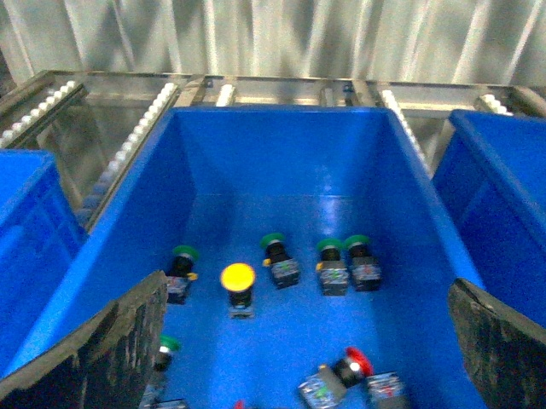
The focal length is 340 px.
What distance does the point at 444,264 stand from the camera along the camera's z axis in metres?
0.318

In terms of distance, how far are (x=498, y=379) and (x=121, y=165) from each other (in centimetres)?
68.5

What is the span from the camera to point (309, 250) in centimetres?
54.3

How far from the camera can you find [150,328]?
3.43 inches

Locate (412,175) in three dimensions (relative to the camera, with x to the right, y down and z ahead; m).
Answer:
(0.174, -0.042, 0.422)

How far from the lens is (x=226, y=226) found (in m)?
0.590

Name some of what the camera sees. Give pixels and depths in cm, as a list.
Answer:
- red button [356, 365]: 37.3 cm
- blue bin [128, 214]: 38.2 cm
- yellow button [237, 277]: 44.3 cm

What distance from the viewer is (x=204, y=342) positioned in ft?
1.400

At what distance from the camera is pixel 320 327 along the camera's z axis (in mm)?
442

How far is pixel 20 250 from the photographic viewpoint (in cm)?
35.6

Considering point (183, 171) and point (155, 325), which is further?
point (183, 171)

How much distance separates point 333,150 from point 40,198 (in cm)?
43.1

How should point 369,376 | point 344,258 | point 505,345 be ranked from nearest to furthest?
point 505,345 < point 369,376 < point 344,258

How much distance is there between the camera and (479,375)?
86 mm

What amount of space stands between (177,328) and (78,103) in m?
0.840

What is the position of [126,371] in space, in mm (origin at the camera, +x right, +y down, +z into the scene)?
(-33, 37, 77)

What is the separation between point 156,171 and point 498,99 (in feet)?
3.171

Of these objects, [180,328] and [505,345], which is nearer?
[505,345]
